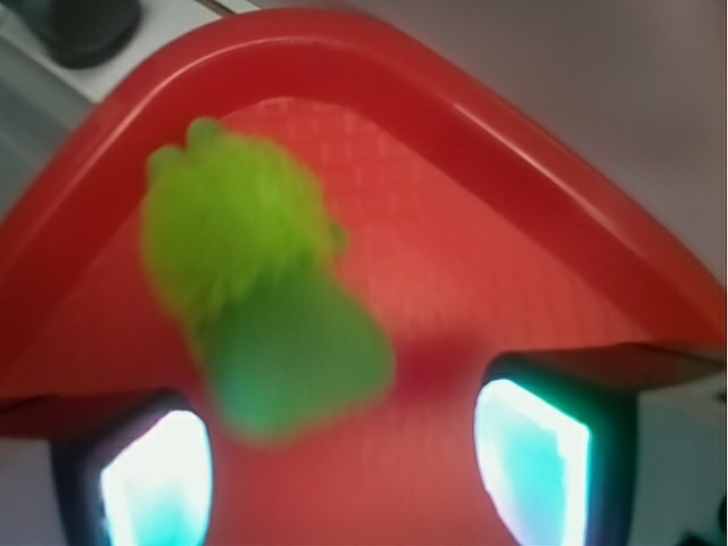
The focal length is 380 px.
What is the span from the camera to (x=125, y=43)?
11.6 cm

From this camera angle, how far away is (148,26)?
0.385ft

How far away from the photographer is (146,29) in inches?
4.61

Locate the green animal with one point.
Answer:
(256, 289)
